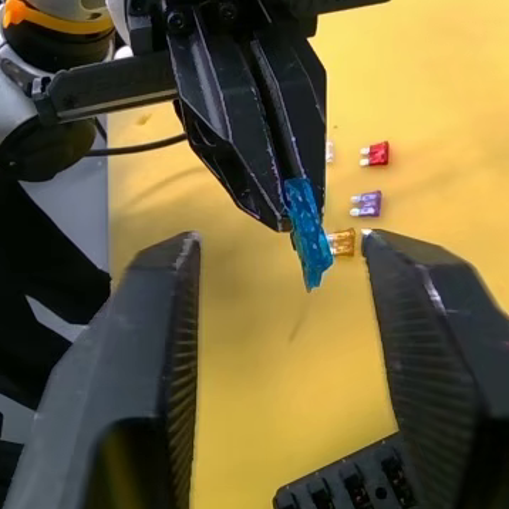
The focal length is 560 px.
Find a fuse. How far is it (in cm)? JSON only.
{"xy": [304, 225], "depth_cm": 10.4}
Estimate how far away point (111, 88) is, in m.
0.167
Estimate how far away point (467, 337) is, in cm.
6.5
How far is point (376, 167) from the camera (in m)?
0.370
